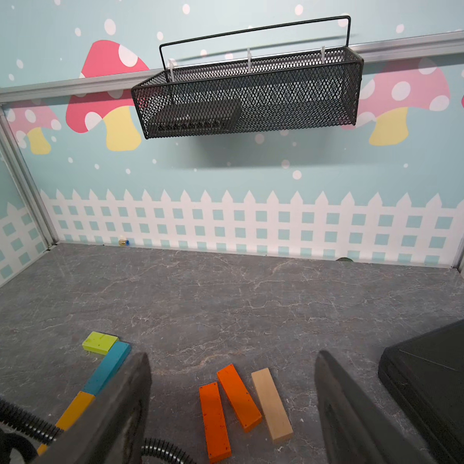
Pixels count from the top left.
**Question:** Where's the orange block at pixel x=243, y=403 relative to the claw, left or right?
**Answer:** right

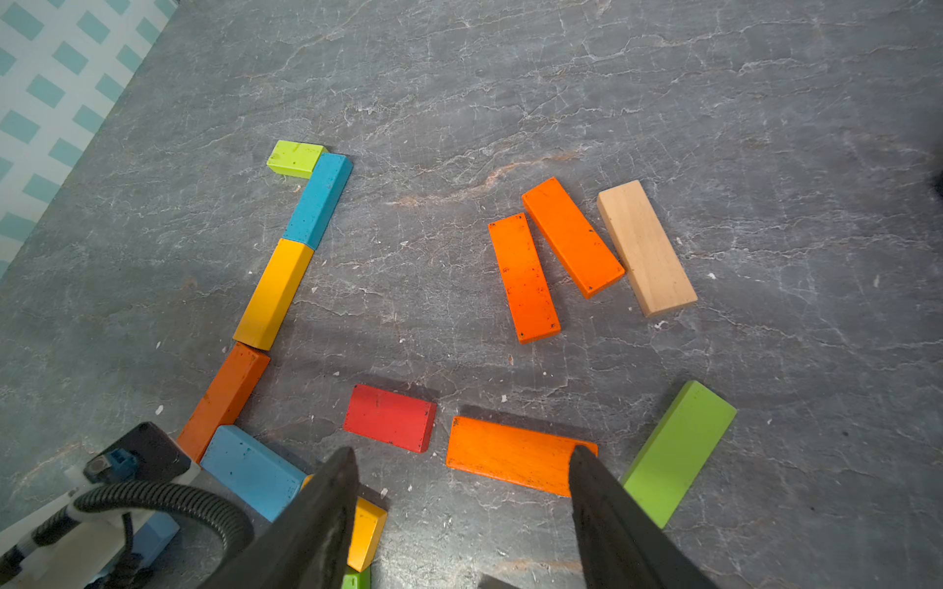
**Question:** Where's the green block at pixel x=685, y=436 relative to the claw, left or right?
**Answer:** right

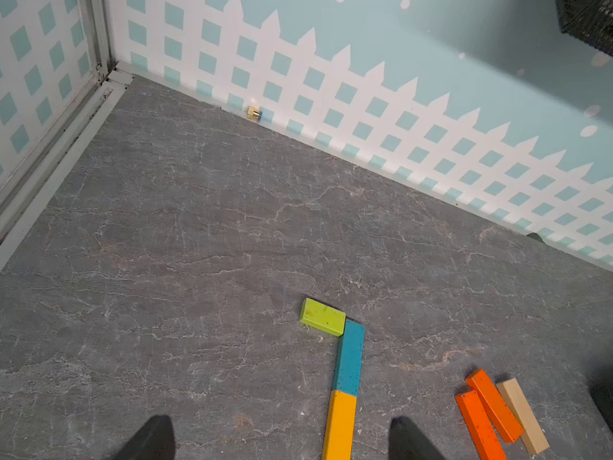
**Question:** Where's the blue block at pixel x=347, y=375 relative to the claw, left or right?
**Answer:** right

